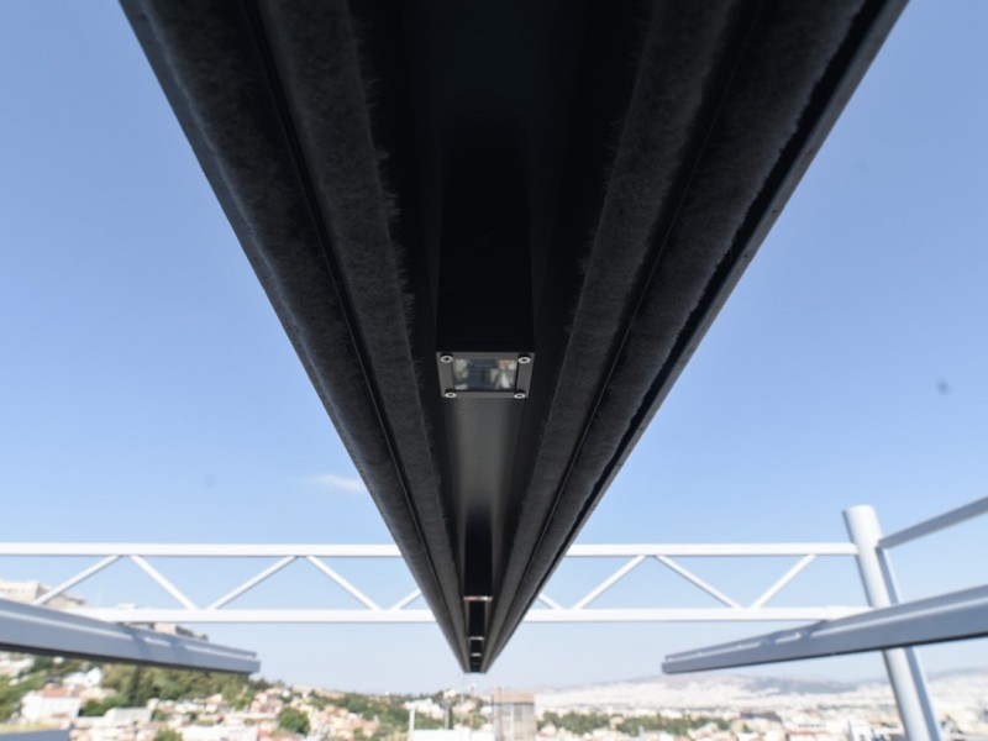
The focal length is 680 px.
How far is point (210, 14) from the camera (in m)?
0.34
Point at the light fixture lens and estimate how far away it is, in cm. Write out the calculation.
Pixel: (484, 374)
Edge pixels: (453, 374), (516, 374)
Apparent span = 516 - 453 = 63 px
Real span: about 4.0 cm
Depth = focal length * real span / apparent span = 680 * 4.0 / 63 = 43.2 cm
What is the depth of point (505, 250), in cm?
41.8
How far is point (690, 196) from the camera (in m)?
0.37
